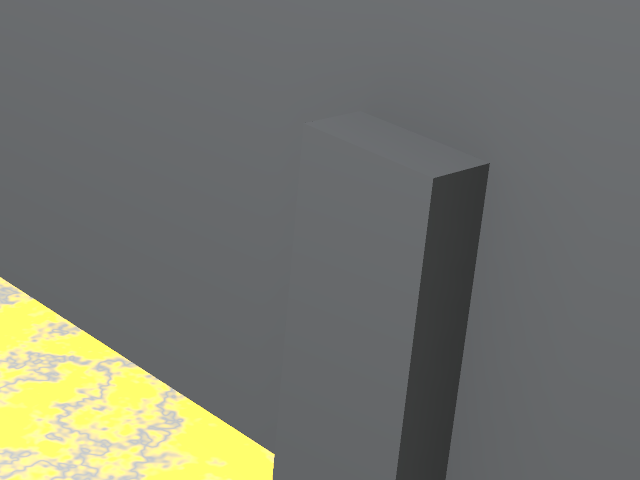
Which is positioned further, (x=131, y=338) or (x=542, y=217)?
(x=131, y=338)

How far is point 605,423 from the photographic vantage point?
43.7cm

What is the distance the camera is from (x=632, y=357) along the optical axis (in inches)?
16.74

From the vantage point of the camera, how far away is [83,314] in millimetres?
632

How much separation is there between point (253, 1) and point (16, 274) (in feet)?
0.700

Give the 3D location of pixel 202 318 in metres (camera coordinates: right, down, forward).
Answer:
(-0.045, 0.030, 0.571)

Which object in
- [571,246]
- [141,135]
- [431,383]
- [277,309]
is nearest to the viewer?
[571,246]

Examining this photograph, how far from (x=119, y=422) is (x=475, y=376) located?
404 mm

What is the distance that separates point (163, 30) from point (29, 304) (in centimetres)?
44.9

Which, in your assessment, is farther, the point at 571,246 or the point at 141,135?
the point at 141,135

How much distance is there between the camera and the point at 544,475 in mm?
459

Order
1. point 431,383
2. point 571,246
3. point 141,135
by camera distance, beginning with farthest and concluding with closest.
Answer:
1. point 141,135
2. point 431,383
3. point 571,246

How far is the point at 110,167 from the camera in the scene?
0.594 meters

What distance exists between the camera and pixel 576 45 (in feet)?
1.367

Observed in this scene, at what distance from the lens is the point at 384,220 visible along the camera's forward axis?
1.472ft

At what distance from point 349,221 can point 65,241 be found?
206mm

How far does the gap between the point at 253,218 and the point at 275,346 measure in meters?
0.047

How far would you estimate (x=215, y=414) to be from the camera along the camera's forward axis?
1.895 feet

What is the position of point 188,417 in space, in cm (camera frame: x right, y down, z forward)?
(-7.5, 10.1, 84.9)

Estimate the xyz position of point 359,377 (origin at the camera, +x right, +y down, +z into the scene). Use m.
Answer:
(0.012, 0.043, 0.472)

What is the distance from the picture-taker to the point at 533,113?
43.3 centimetres

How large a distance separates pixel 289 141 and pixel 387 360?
0.093m
